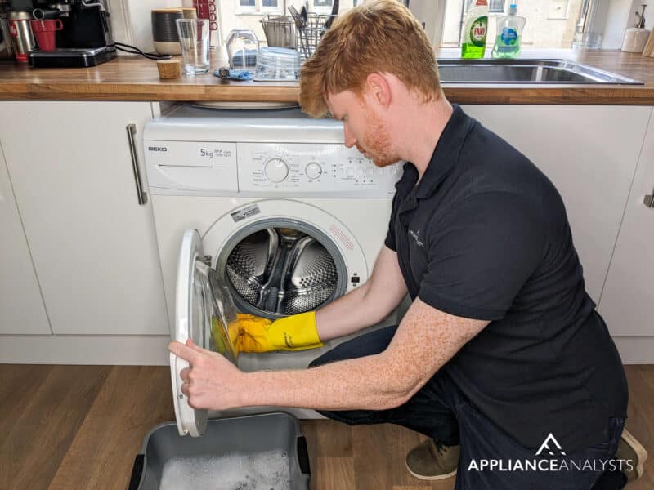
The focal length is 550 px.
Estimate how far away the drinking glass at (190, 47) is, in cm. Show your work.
Opposite edges: (192, 18), (196, 74)
Actual size: about 17.4 cm
Size in the image = sqrt((196 - 192)^2 + (74 - 18)^2) = 56 px
Depth = focal length * actual size / size in the image = 550 * 17.4 / 56 = 170.9 cm
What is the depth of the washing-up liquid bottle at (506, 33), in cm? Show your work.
Opposite edges: (514, 1), (505, 58)
Actual size: about 21.7 cm
Size in the image = sqrt((514 - 505)^2 + (58 - 1)^2) = 58 px
Depth = focal length * actual size / size in the image = 550 * 21.7 / 58 = 205.8 cm
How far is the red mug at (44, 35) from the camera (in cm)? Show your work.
Opposite edges: (46, 19), (46, 51)
Actual size: about 10.5 cm
Size in the image = 51 - 19 = 32 px
Depth = focal length * actual size / size in the image = 550 * 10.5 / 32 = 180.5 cm
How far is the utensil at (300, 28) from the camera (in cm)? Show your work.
Opposite edges: (292, 5), (306, 57)
Actual size: about 17.4 cm
Size in the image = sqrt((306 - 292)^2 + (57 - 5)^2) = 54 px
Depth = focal length * actual size / size in the image = 550 * 17.4 / 54 = 177.2 cm
